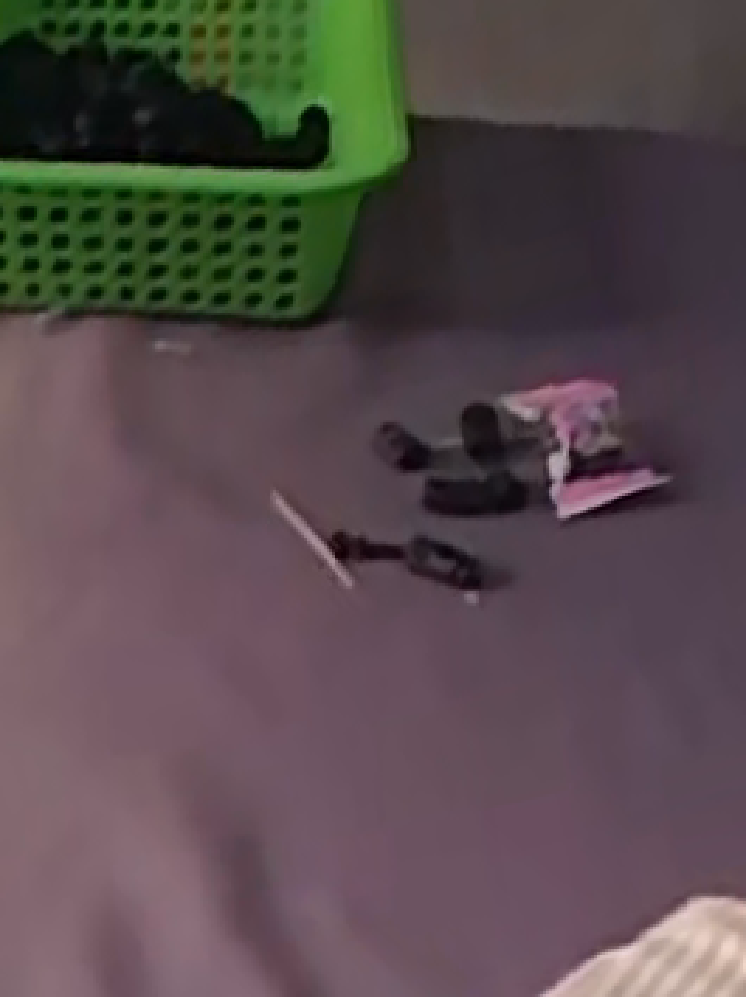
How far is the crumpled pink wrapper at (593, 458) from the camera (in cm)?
69.2
